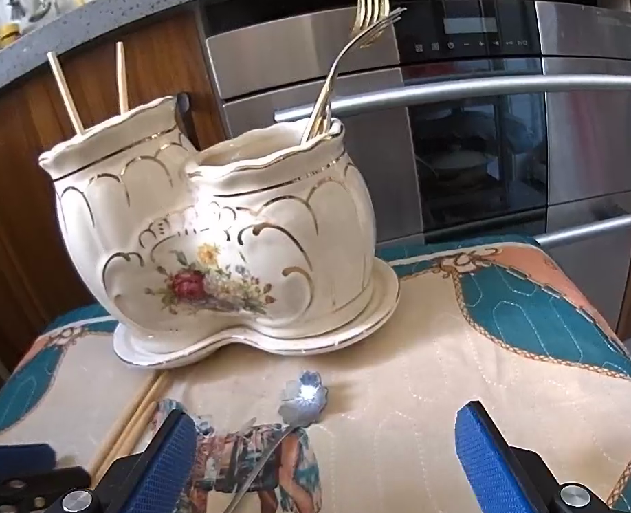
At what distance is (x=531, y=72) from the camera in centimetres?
45.0

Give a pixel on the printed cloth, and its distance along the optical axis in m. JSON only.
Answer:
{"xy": [425, 355], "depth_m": 0.215}

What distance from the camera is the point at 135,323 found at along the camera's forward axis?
22.3cm

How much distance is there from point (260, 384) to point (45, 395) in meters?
0.174

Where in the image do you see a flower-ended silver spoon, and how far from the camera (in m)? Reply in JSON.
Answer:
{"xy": [258, 469], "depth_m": 0.174}

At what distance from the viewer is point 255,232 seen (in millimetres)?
185

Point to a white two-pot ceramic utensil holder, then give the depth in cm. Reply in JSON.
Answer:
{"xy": [217, 242], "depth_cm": 19.5}

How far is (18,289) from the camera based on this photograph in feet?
1.606

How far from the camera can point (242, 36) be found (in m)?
0.406

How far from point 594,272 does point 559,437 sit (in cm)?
57.4

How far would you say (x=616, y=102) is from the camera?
0.469m

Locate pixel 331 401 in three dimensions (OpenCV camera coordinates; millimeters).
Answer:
(8, 72, 202)

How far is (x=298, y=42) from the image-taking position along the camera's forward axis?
1.367 feet

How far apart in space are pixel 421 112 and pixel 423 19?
0.370 feet

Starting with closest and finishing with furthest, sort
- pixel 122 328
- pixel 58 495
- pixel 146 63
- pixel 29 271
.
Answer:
pixel 58 495, pixel 122 328, pixel 146 63, pixel 29 271

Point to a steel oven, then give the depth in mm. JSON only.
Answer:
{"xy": [500, 124], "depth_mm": 477}

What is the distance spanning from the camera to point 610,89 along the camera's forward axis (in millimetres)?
419

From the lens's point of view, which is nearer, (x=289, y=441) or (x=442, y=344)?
(x=289, y=441)

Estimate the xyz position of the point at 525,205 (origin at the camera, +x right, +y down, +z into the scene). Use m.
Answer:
(0.287, -0.077, 0.532)

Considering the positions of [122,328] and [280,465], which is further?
[122,328]

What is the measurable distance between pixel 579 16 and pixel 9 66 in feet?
2.274
